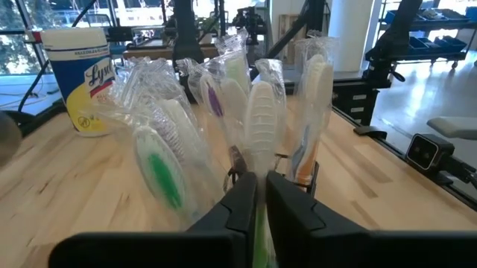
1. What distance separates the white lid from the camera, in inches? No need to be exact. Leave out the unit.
17
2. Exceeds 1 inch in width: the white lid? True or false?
true
